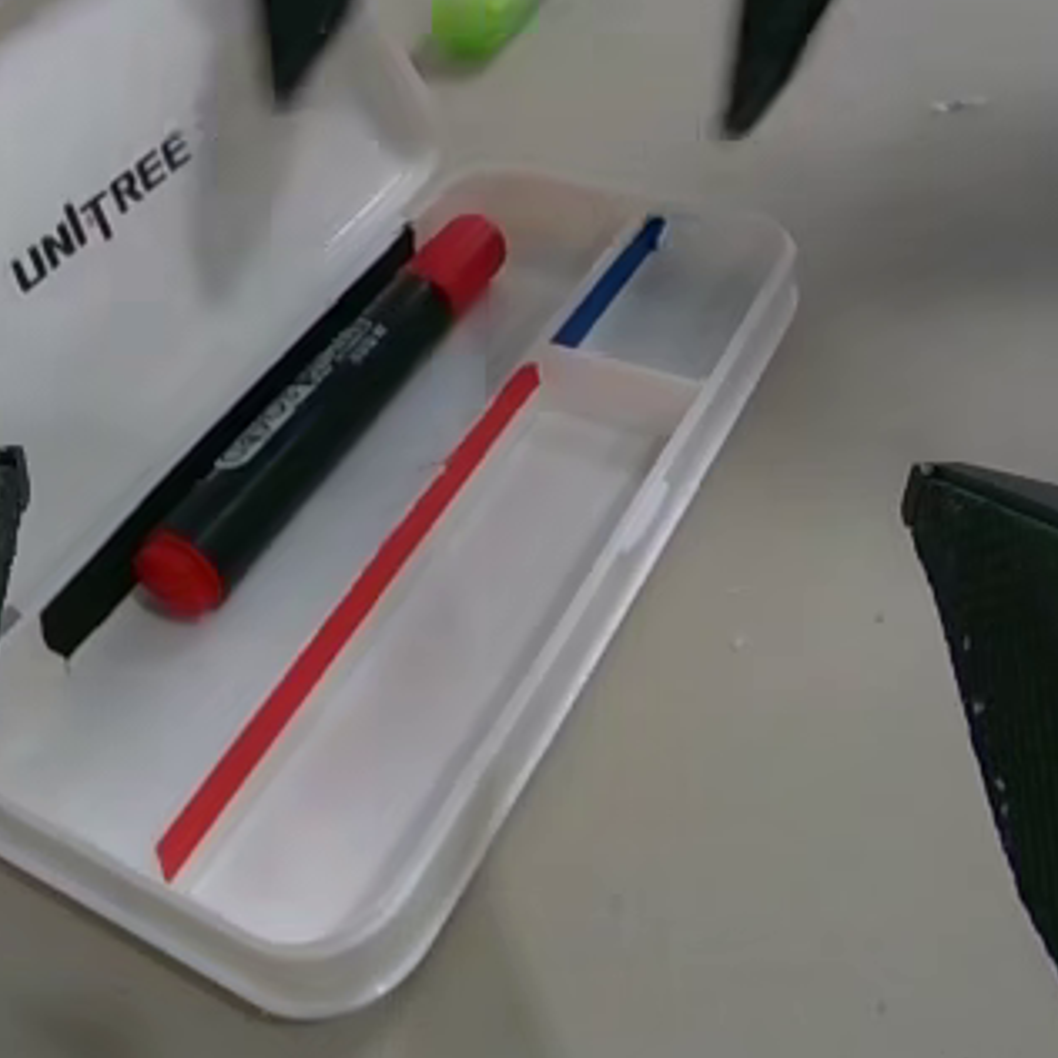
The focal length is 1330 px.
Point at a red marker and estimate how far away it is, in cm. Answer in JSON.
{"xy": [309, 423], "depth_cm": 25.9}
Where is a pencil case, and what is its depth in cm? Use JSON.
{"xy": [309, 744], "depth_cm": 21.8}
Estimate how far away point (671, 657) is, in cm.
22.4
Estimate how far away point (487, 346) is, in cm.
29.6
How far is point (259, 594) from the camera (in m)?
0.246
